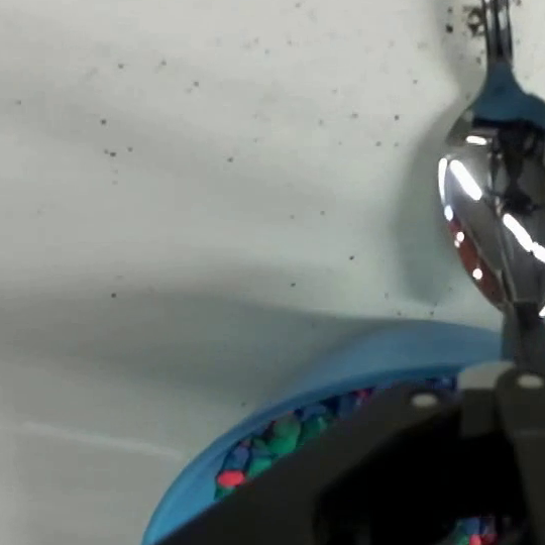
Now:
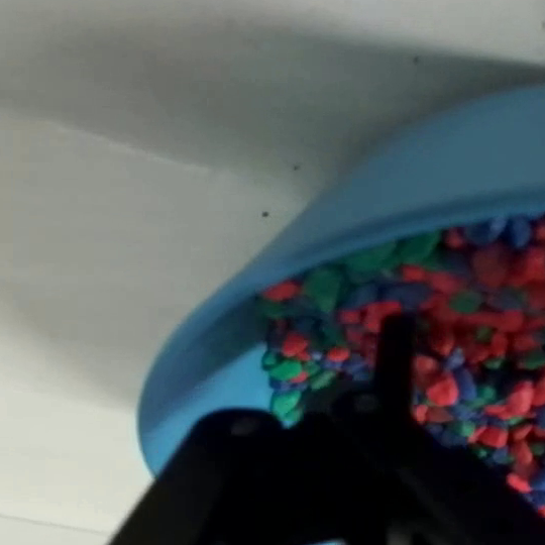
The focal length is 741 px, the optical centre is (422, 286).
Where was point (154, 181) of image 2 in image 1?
[148, 425]
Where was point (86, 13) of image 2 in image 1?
[108, 320]
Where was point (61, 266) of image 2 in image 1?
[76, 502]
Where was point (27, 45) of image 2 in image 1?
[70, 343]
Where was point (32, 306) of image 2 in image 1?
[50, 540]
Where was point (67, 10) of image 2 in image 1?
[96, 319]
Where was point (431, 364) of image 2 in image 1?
hidden
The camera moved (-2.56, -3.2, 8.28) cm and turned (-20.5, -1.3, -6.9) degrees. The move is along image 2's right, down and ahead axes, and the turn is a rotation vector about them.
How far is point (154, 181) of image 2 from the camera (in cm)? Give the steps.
In image 1: (148, 425)
Lens distortion: small
Corrected for the turn = (148, 425) rotated by (20.5, 1.3, 6.9) degrees = (167, 124)
Parallax in y = 124 - 181 = -57 px
Pixels from centre = 124 - 286 = -162 px
Depth = (focal length × move down - pixels from centre × move ahead) / parallax = (741 × (-3.2) - (-162) × 8.28) / (-57) = (-2371.2 - (-1341.36)) / (-57) = -1029.84 / (-57) = 18.1 cm
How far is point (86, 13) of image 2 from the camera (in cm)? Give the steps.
In image 1: (108, 320)
Lens distortion: small
Corrected for the turn = (108, 320) rotated by (20.5, 1.3, 6.9) degrees = (125, 9)
Parallax in x = 125 - 86 = 39 px
Pixels from centre = 125 - 422 = -297 px
Depth = (focal length × move right - pixels from centre × move ahead) / parallax = (741 × (-2.56) - (-297) × 8.28) / 39 = (-1896.96 - (-2459.16)) / 39 = 562.2 / 39 = 14.4 cm
